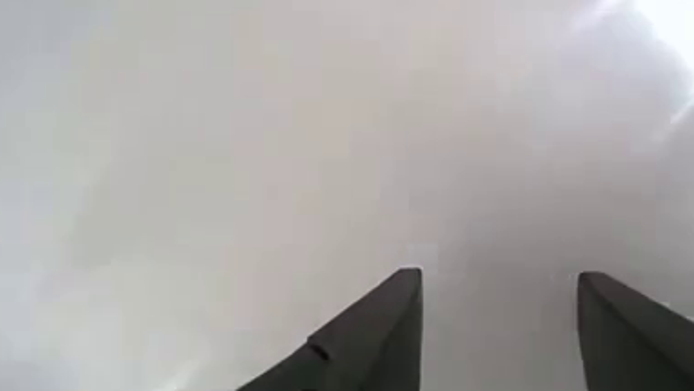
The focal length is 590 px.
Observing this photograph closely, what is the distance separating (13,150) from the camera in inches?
6.93

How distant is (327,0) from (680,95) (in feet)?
0.267

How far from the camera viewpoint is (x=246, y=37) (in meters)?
0.149

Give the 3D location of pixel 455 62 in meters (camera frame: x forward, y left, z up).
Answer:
(0.127, -0.024, 0.029)

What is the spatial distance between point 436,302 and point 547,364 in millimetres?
27

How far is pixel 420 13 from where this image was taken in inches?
5.16

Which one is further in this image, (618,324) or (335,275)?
(335,275)

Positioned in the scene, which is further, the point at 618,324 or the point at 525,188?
the point at 525,188

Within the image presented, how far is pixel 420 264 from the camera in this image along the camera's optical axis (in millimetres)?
130

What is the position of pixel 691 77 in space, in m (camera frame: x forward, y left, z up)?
(0.106, -0.067, 0.023)

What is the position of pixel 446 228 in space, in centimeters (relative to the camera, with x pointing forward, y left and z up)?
(12.8, -2.2, -0.7)

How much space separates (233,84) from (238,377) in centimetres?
7.1

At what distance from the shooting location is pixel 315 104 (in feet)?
0.459

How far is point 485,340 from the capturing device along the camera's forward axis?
12.3 centimetres

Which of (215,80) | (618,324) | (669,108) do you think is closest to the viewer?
(618,324)

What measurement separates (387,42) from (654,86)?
5.9cm

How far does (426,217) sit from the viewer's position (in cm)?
13.0

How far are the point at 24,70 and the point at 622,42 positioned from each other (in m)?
0.156

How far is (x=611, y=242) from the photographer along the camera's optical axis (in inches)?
4.45

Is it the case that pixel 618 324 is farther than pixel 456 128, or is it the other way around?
pixel 456 128

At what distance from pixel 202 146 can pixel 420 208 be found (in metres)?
0.057

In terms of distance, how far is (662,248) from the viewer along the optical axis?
10.9 centimetres

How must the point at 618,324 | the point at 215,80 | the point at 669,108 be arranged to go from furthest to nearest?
the point at 215,80
the point at 669,108
the point at 618,324
